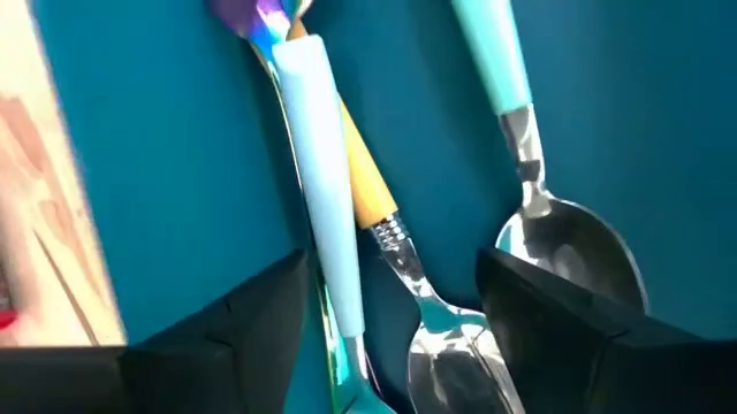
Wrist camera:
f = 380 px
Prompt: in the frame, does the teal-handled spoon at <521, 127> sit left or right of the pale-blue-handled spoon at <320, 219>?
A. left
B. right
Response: B.

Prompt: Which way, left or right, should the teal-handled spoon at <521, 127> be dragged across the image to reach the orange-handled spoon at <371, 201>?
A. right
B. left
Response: B.

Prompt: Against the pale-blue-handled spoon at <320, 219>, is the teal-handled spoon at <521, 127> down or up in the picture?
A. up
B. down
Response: A.

